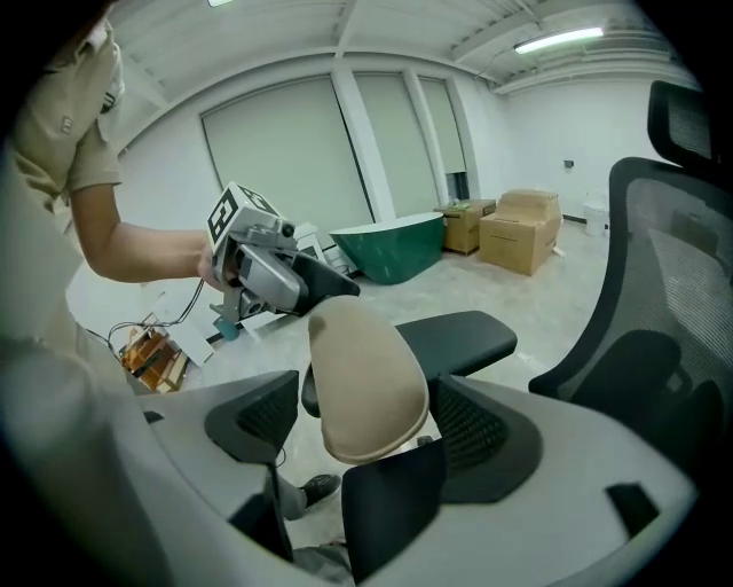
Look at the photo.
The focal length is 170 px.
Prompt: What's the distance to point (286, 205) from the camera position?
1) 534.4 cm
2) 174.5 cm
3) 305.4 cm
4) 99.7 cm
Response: 2)

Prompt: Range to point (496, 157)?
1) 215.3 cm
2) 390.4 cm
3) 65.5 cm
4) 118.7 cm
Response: 1)

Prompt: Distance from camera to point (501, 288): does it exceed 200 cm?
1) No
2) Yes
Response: 1)

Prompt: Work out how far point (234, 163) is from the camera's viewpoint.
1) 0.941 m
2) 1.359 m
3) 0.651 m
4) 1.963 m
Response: 2)

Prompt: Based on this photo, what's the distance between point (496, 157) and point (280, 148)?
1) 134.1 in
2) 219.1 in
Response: 1)

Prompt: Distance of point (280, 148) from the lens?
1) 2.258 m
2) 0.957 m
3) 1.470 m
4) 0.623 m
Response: 3)

